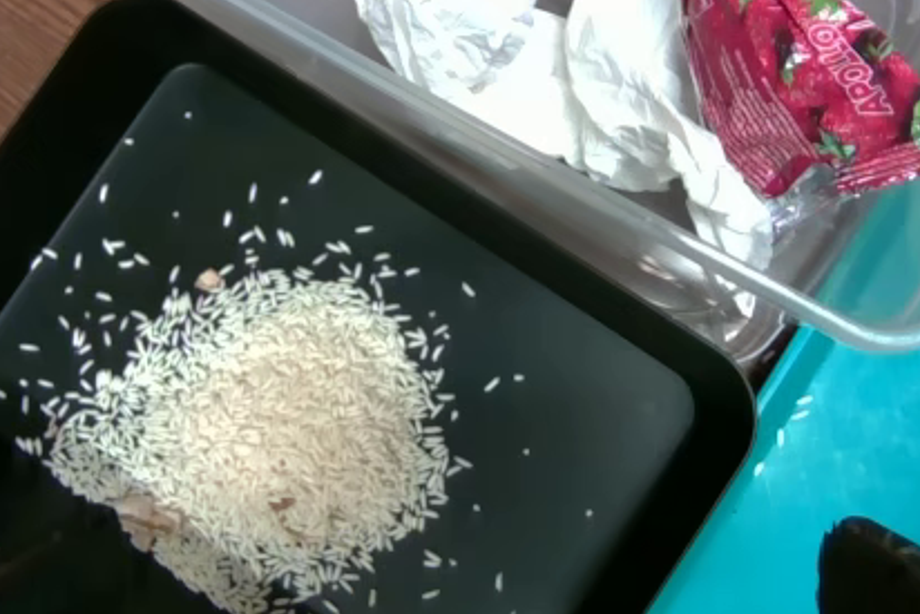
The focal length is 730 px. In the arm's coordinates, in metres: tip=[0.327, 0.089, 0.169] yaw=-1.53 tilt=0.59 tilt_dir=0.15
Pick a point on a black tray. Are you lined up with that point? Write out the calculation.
Black tray: at (146, 61)
Going straight down, the gripper lands at: (509, 440)
Offset right in the image ≈ -0.141 m
Offset up in the image ≈ 0.144 m
Image right, in the arm's axes = (cos(yaw), sin(yaw)) = (cos(-1.53), sin(-1.53)) = (0.041, -0.999)
Image up, in the arm's axes = (-sin(yaw), cos(yaw)) = (0.999, 0.041)
Move = offset right · image right + offset up · image up = -0.141 · (0.041, -0.999) + 0.144 · (0.999, 0.041) = (0.138, 0.147) m
New position = tip + move = (0.327, 0.089) + (0.138, 0.147) = (0.465, 0.236) m
Distance to move = √(0.138² + 0.147²) = 0.202 m
Lined up (within 0.02 m)? 0.202 ≥ 0.02, so no
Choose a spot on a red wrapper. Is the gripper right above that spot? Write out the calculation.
Red wrapper: at (816, 97)
Going straight down, the gripper lands at: (509, 440)
Offset right in the image ≈ 0.090 m
Offset up in the image ≈ 0.103 m
Image right, in the arm's axes = (cos(yaw), sin(yaw)) = (cos(-1.53), sin(-1.53)) = (0.041, -0.999)
Image up, in the arm's axes = (-sin(yaw), cos(yaw)) = (0.999, 0.041)
Move = offset right · image right + offset up · image up = 0.090 · (0.041, -0.999) + 0.103 · (0.999, 0.041) = (0.107, -0.086) m
New position = tip + move = (0.327, 0.089) + (0.107, -0.086) = (0.434, 0.003) m
Distance to move = √(0.107² + (-0.086)²) = 0.137 m
Lined up (within 0.02 m)? 0.137 ≥ 0.02, so no
